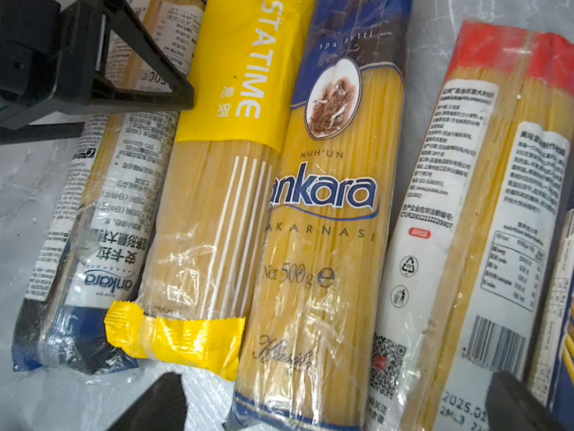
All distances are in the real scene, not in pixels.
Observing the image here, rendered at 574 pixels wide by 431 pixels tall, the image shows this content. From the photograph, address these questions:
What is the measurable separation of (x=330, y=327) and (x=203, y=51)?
0.657 ft

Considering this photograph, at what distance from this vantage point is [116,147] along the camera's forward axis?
9.83 inches

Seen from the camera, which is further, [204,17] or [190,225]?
[204,17]

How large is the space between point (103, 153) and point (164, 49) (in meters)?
0.083

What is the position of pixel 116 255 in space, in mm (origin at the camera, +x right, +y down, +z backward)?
(-101, 21, -239)

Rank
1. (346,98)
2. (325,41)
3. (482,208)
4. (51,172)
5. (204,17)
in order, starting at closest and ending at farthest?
(482,208) < (346,98) < (325,41) < (204,17) < (51,172)

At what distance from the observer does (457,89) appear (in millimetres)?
205

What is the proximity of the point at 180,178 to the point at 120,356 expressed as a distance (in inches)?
4.07

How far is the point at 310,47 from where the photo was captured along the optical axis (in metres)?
0.242

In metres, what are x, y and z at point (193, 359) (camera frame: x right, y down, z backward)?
(-0.047, 0.069, -0.204)

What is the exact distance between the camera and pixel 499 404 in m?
0.087

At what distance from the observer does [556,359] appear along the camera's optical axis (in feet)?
0.506

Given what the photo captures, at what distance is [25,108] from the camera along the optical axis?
187mm

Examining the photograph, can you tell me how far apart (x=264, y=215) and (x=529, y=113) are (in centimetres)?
16.1

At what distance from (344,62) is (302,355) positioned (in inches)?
6.29

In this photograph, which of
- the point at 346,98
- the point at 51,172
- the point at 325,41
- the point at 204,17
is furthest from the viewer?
the point at 51,172

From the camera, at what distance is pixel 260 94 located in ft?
0.773

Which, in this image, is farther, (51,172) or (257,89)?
(51,172)

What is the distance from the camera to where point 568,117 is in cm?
18.0

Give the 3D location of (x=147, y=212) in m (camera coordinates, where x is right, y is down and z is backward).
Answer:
(-0.087, -0.004, -0.248)

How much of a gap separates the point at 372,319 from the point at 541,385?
82mm

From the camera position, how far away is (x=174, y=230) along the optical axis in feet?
0.736

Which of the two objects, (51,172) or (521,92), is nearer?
(521,92)
